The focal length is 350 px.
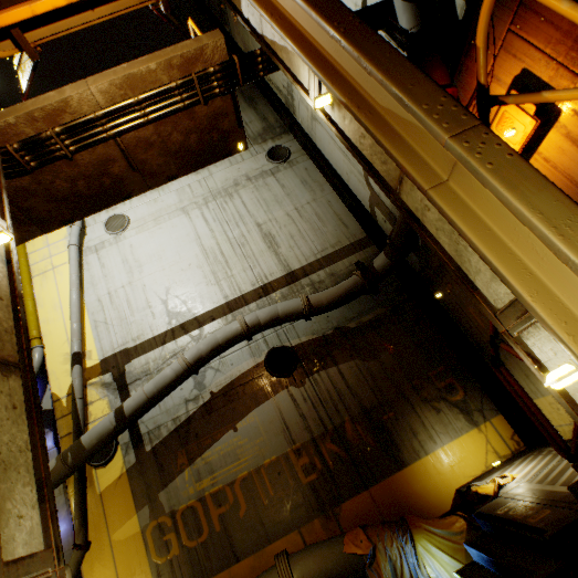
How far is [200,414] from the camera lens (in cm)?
831

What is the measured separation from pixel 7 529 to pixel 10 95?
18.7m

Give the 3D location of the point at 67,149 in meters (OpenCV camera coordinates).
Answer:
(-3.29, -2.07, 5.20)

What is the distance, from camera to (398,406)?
811 cm

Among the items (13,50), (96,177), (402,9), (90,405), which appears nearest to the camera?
(13,50)

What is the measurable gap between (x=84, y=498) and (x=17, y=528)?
6.61m

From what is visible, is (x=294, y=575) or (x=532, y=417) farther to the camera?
(x=294, y=575)

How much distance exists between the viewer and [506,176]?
196 centimetres

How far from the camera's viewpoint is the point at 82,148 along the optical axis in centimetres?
526

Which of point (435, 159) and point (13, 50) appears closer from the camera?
point (435, 159)

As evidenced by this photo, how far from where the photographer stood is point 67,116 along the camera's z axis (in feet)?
16.0

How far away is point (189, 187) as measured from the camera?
11.6 metres

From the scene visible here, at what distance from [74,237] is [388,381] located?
31.5 feet

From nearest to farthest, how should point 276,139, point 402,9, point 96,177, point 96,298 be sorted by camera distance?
point 402,9 < point 96,177 < point 96,298 < point 276,139

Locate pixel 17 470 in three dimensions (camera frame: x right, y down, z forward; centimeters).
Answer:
(-183, 122, 231)

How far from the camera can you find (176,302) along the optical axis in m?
9.70

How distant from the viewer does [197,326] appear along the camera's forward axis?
933 cm

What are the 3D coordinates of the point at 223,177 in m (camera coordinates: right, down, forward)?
(-2.17, -3.68, 11.64)

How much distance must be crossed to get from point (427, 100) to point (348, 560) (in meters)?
6.84

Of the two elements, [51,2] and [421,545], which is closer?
[51,2]

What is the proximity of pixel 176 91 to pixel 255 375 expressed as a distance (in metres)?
6.15

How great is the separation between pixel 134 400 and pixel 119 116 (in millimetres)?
5413

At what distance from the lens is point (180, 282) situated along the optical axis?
32.7 feet
